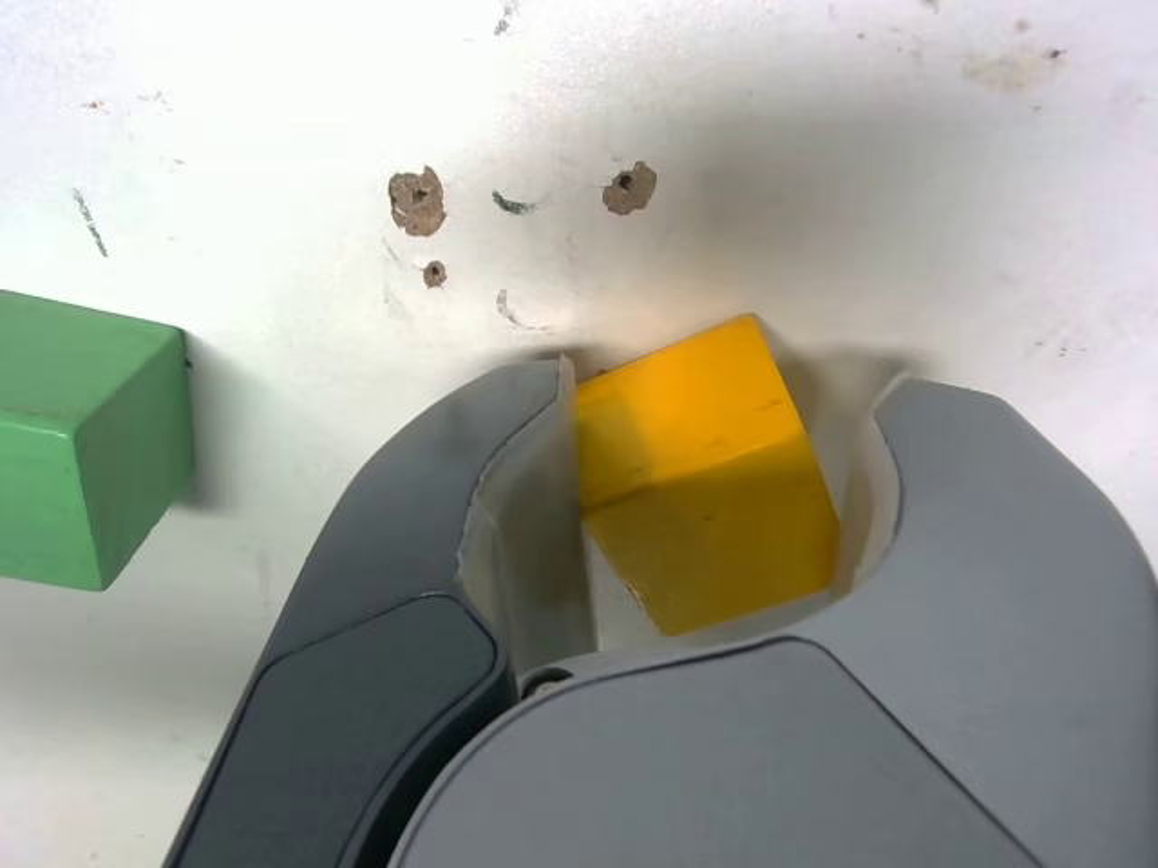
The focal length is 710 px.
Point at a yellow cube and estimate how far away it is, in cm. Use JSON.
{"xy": [711, 472], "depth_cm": 11.9}
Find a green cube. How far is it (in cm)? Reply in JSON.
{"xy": [80, 442], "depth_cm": 12.1}
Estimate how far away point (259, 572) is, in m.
0.187
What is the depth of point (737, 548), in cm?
12.7
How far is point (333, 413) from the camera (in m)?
0.159
